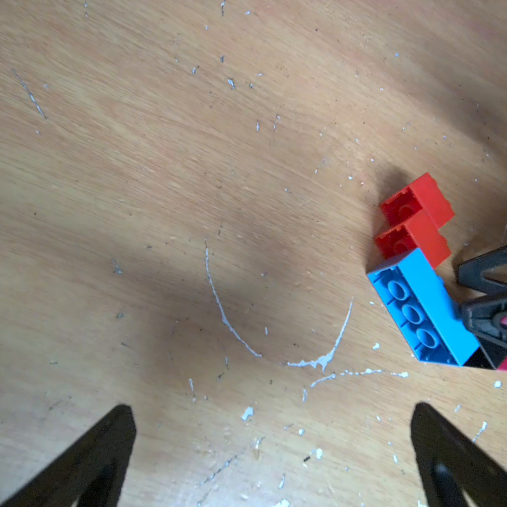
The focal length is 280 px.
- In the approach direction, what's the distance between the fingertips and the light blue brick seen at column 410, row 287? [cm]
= 7.8
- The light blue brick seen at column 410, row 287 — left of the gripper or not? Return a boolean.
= false
